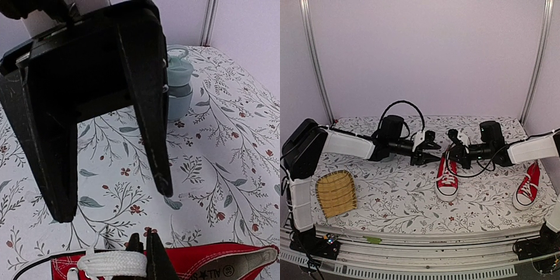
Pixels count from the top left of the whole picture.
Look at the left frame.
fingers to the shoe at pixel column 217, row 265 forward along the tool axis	3.3 centimeters
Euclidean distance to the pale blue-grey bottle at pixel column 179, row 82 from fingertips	24.6 centimeters
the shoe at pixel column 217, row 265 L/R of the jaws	right
